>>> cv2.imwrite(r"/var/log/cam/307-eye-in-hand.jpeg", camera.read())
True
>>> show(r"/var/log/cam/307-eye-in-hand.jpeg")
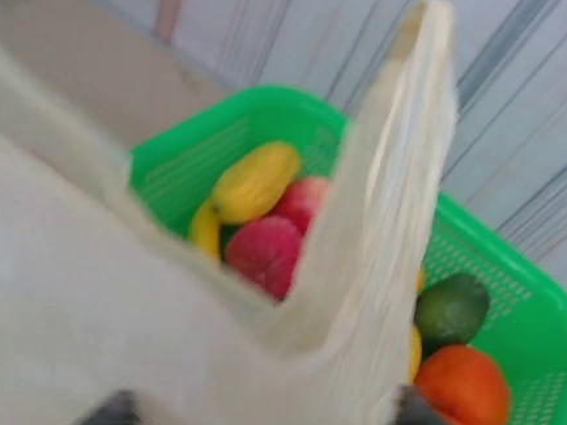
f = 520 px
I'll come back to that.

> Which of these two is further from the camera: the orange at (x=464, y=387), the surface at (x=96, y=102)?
I'd go with the surface at (x=96, y=102).
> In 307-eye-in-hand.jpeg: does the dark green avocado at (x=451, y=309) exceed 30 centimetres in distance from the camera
Yep.
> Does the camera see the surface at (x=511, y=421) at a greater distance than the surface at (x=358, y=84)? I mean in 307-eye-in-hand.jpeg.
Nope.
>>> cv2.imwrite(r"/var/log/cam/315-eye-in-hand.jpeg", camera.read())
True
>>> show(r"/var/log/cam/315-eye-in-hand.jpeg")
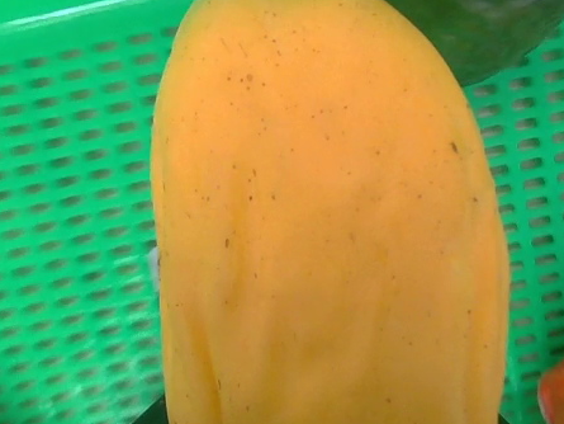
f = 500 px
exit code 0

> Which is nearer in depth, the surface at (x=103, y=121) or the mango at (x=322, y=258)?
The nearer one is the mango at (x=322, y=258).
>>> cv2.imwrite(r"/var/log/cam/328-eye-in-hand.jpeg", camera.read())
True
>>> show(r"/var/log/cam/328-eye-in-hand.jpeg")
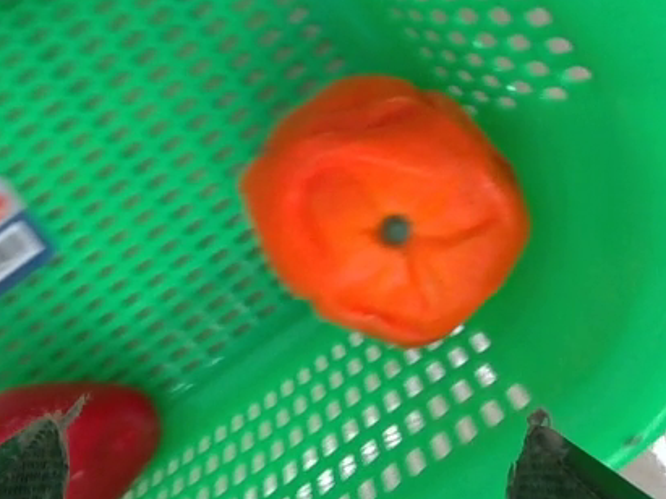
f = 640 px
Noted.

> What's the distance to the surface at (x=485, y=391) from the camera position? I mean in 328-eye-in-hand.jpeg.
Roughly 15.8 centimetres.
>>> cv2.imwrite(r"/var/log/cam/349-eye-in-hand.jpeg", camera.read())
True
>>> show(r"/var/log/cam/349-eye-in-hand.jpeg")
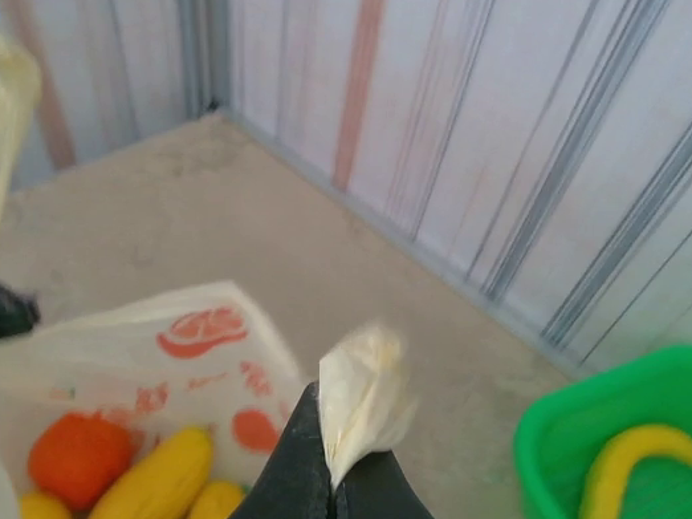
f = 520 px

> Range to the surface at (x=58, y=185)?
It's 66.8 centimetres away.
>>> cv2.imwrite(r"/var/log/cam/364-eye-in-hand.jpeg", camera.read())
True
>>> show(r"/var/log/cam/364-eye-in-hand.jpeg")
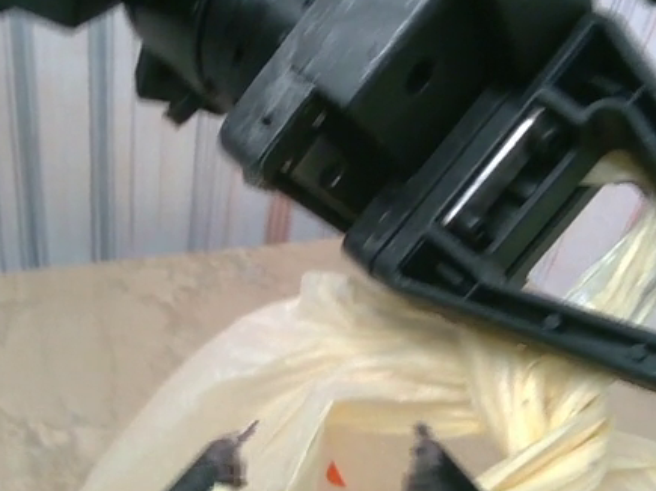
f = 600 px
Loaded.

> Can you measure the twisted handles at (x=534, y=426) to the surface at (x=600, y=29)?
Roughly 7.3 centimetres.
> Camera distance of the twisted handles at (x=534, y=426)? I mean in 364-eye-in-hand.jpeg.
Around 10.9 centimetres.
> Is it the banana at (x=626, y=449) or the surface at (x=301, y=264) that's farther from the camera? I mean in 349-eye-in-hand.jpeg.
The surface at (x=301, y=264), I'd say.
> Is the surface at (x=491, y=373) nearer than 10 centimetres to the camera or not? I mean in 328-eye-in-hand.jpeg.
Nope.
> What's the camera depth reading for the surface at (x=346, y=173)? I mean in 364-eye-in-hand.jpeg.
About 11.4 centimetres from the camera.
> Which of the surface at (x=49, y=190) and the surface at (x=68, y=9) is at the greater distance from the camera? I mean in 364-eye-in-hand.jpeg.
I'd go with the surface at (x=49, y=190).
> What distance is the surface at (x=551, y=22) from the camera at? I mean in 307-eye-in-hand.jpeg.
Approximately 47.0 centimetres.
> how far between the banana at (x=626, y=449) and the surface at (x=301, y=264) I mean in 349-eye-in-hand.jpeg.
Around 37.6 centimetres, point to point.
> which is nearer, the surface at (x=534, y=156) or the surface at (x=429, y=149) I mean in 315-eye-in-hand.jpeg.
Looks like the surface at (x=429, y=149).
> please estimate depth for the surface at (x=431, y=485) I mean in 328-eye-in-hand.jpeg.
Close to 14.8 centimetres.
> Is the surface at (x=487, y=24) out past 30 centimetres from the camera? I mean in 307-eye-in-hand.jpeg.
Yep.
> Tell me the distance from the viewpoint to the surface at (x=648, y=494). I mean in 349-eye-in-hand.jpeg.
About 48.9 centimetres from the camera.
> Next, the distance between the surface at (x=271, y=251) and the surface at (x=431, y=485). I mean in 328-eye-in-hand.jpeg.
About 6.7 centimetres apart.
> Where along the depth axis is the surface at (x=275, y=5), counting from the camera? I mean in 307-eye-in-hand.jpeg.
58.0 centimetres from the camera.
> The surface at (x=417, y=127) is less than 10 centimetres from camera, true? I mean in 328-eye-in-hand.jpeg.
Nope.
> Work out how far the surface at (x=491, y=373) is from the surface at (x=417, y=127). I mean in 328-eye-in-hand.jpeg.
Roughly 6.3 centimetres.
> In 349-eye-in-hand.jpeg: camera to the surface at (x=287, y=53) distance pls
It's about 70.7 centimetres away.
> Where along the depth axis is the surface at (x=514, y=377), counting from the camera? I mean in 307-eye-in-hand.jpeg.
45.3 centimetres or so.
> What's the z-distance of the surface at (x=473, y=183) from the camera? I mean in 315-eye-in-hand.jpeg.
The surface at (x=473, y=183) sits about 6.8 centimetres away.
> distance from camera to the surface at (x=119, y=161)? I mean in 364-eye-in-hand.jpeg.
I'd say 65.1 centimetres.
